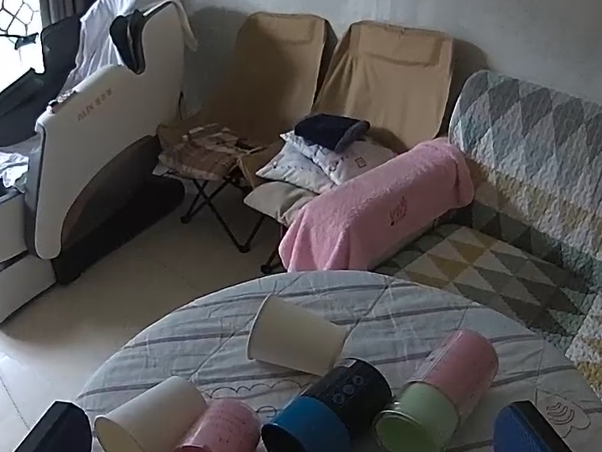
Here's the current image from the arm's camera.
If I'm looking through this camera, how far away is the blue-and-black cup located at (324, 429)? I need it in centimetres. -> The camera is 38.2 centimetres from the blue-and-black cup located at (324, 429).
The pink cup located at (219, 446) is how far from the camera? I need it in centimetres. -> Around 35.9 centimetres.
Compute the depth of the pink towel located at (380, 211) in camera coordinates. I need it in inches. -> It's about 45.4 inches away.
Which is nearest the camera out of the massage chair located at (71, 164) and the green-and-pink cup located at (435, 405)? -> The green-and-pink cup, I think.
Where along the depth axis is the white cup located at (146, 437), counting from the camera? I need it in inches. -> Its depth is about 14.5 inches.
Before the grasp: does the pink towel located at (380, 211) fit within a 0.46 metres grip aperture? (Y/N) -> Y
